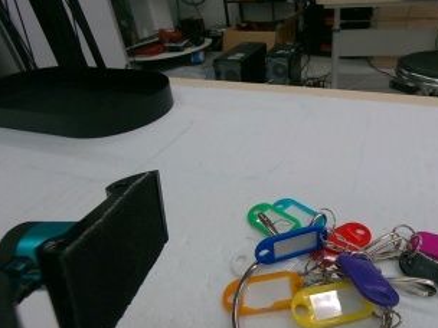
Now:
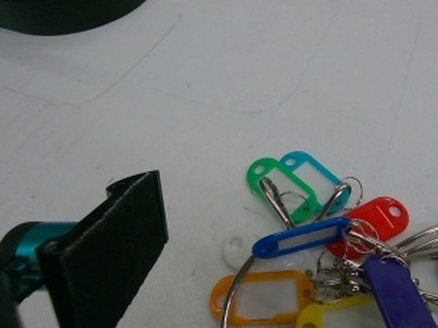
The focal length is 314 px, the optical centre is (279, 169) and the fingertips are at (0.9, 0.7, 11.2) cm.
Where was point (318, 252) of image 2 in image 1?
[305, 262]
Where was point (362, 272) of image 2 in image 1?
[337, 263]
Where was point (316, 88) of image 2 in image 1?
[296, 160]
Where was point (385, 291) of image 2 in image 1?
[354, 269]
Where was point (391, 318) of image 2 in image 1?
[359, 281]
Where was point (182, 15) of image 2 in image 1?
[194, 121]
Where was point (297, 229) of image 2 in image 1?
[287, 234]
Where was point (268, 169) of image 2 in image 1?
[264, 210]
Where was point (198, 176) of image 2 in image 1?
[209, 220]
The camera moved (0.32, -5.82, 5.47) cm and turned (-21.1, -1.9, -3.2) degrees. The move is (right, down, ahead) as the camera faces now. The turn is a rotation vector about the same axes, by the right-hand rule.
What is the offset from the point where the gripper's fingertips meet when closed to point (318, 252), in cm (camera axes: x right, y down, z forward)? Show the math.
Match in image 1: (305, 262)
Lens distortion: small
Without the rotation = (305, 262) rotated by (21.1, 1.9, 3.2) degrees = (313, 145)
Shift in y = 145 - 252 = -107 px
Pixels from centre = 145 - 169 = -24 px
Depth = (focal length · move down - pixels from centre · move ahead) / shift = (314 · (-5.82) - (-24) · 5.47) / (-107) = (-1827.48 - (-131.28)) / (-107) = -1696.2 / (-107) = 15.9 cm
Right of the camera = (x - centre x) · depth / focal length = (318 - 279) · 15.9 / 314 = 2.0 cm
Down from the camera = (y - centre y) · depth / focal length = (252 - 169) · 15.9 / 314 = 4.2 cm
Offset = (right, down, depth) - fingertips = (2.0, 4.2, 15.9) - (0.9, 0.7, 11.2) = (1.1, 3.5, 4.7) cm
If I closed now, would that point be between the fingertips? no
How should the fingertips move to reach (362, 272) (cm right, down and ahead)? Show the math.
Match in image 1: (337, 263)
Lens distortion: small
Without the rotation = (337, 263) rotated by (21.1, 1.9, 3.2) degrees = (343, 148)
Shift in y = 148 - 272 = -124 px
Pixels from centre = 148 - 169 = -21 px
Depth = (focal length · move down - pixels from centre · move ahead) / shift = (314 · (-5.82) - (-21) · 5.47) / (-124) = (-1827.48 - (-114.87)) / (-124) = -1712.61 / (-124) = 13.8 cm
Right of the camera = (x - centre x) · depth / focal length = (362 - 279) · 13.8 / 314 = 3.6 cm
Down from the camera = (y - centre y) · depth / focal length = (272 - 169) · 13.8 / 314 = 4.5 cm
Offset = (right, down, depth) - fingertips = (3.6, 4.5, 13.8) - (0.9, 0.7, 11.2) = (2.7, 3.8, 2.6) cm
If I closed now, would that point be between the fingertips? no
